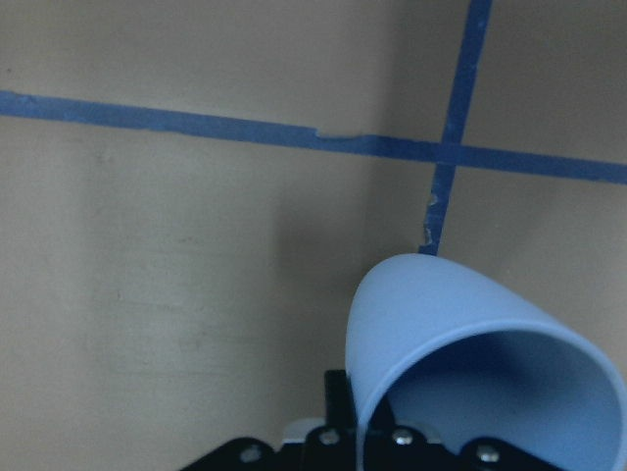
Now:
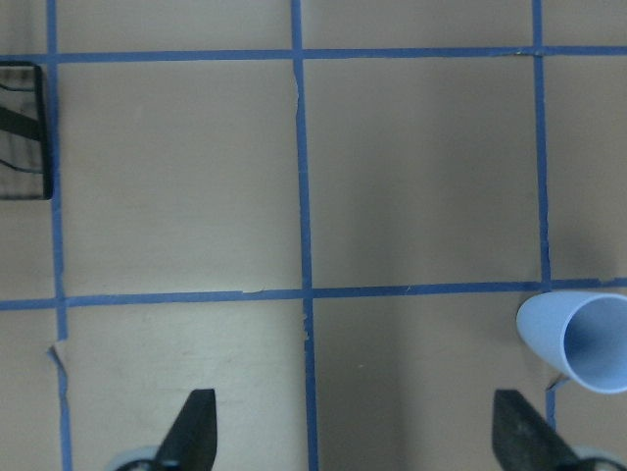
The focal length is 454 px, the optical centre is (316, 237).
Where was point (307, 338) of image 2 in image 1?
[426, 243]
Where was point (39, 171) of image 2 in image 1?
out of view
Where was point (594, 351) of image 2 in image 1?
out of view
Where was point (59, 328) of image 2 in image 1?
out of view
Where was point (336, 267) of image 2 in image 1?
[518, 108]
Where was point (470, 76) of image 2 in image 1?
out of view
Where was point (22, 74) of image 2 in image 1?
out of view
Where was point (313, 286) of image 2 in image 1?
[464, 140]
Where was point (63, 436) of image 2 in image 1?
out of view
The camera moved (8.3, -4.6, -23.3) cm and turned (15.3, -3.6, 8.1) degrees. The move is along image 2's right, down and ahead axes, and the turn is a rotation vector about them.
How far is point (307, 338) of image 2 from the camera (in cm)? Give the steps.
Match in image 1: (426, 243)
Lens distortion: small
Corrected for the turn = (426, 243) rotated by (-15.3, 3.6, -8.1) degrees = (470, 350)
Parallax in x = 470 - 307 = 163 px
Pixels from centre = 470 - 316 = 154 px
Depth = (focal length × move right - pixels from centre × move ahead) / parallax = (454 × 8.3 - 154 × (-23.3)) / 163 = (3768.2 - (-3588.2)) / 163 = 7356.4 / 163 = 45.1 cm
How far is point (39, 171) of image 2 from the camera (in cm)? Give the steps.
Match in image 1: out of view, so can't triangulate
Depth ≈ 43.6 cm
